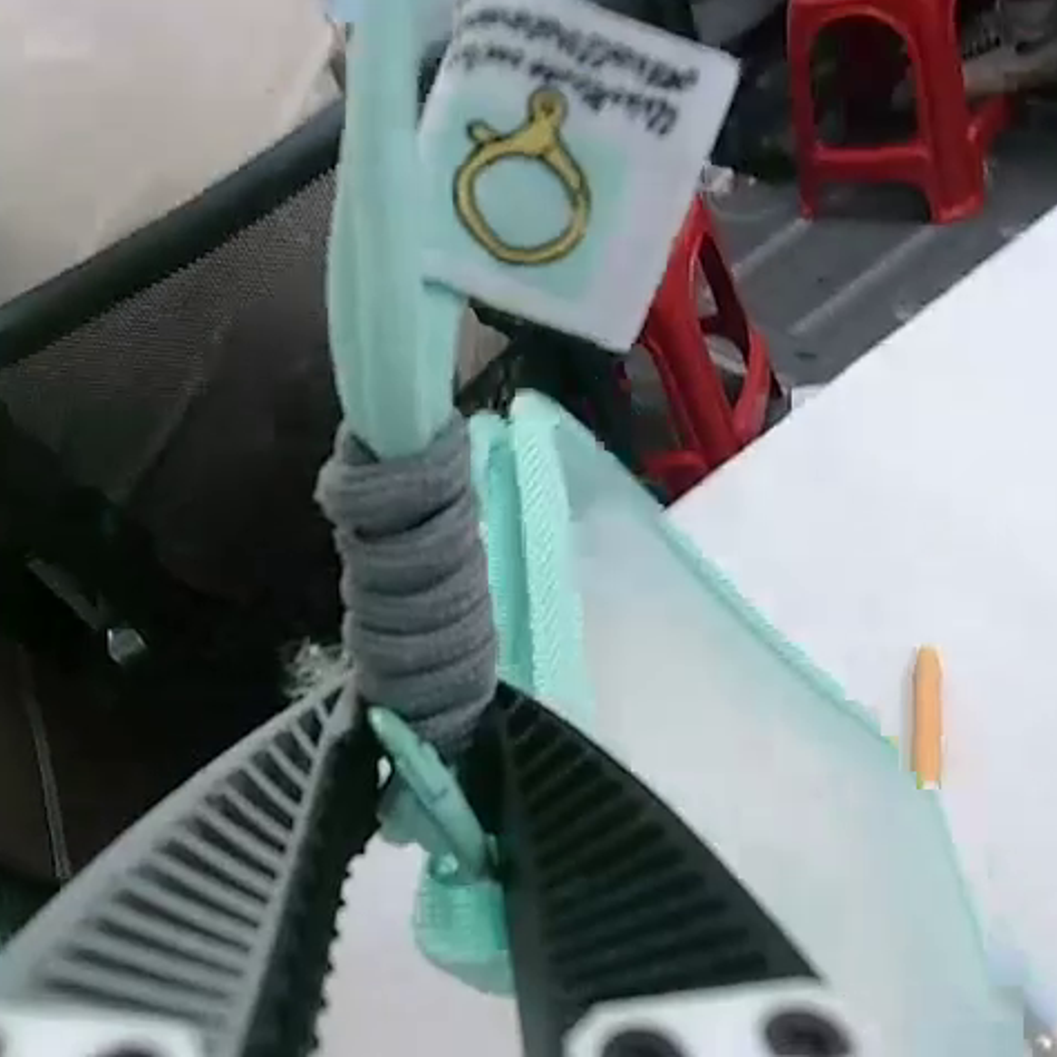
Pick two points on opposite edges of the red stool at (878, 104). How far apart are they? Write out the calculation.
True span ≈ 39.7 cm
Edges: (792, 104), (1006, 104)
Span in pixels = 1006 - 792 = 214 px
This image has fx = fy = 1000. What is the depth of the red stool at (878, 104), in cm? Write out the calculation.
Distance from the camera = focal length · true span / span in pixels = 1000 · 39.7 / 214 = 185.5 cm
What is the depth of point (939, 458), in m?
0.517
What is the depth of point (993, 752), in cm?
40.6
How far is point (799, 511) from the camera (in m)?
0.526
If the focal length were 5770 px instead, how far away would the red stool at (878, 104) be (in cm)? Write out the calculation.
Distance from the camera = focal length · true span / span in pixels = 5770 · 39.7 / 214 = 1070.4 cm
